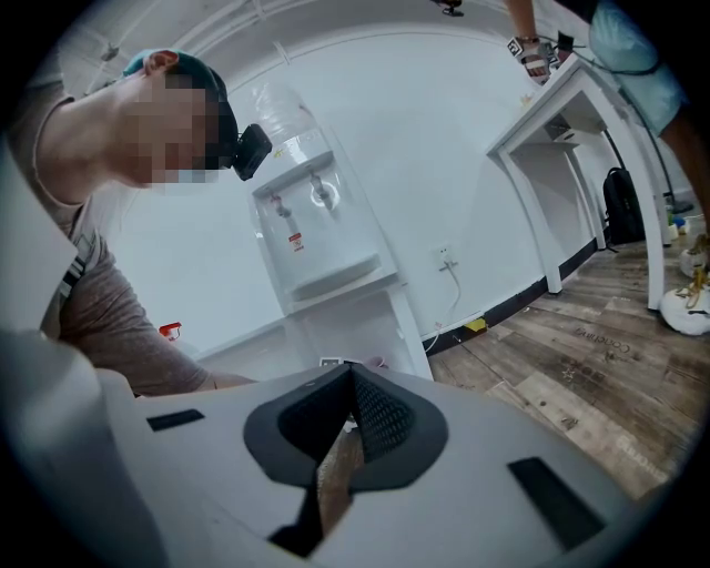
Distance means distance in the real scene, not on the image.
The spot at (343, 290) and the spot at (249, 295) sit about 0.59 m from each other.
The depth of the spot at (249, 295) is 0.71 m.
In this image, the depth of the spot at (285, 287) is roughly 0.39 m.
